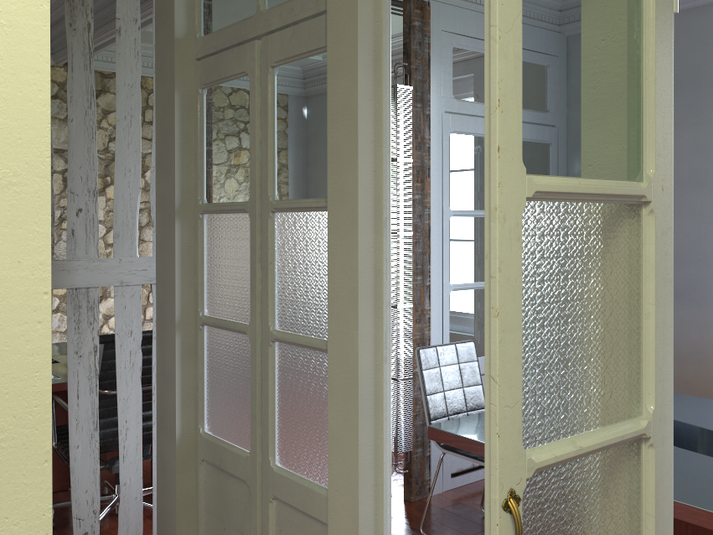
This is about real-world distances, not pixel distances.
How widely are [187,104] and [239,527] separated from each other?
159cm

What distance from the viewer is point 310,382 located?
7.69ft

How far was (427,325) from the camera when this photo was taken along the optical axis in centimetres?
419

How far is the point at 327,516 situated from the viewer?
2.28 m

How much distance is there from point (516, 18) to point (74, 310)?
2443 mm

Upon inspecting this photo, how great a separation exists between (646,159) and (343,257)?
89cm

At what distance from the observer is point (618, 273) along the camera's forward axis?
1.33 m

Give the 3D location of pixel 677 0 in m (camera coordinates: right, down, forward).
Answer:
(0.61, -0.51, 1.40)

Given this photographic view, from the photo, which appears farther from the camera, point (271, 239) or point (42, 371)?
point (271, 239)

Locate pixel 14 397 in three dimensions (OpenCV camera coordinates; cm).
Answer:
(-28, 11, 60)

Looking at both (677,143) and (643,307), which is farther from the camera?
(677,143)

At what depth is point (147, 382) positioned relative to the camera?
3669 mm

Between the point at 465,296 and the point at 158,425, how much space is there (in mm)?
2062

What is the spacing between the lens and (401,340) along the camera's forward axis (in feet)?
13.3

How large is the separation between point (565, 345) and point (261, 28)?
1679 millimetres

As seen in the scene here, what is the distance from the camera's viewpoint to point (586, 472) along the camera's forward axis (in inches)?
50.9

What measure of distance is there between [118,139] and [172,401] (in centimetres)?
112

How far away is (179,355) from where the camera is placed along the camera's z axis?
2.88 meters

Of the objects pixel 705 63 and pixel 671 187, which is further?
pixel 705 63

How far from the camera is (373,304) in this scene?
6.65 ft

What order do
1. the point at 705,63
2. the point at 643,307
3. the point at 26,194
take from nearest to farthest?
the point at 26,194, the point at 643,307, the point at 705,63

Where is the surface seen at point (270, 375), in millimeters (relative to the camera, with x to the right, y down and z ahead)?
(-290, 360, 2505)

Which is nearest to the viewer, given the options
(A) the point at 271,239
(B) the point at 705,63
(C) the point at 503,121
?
(C) the point at 503,121
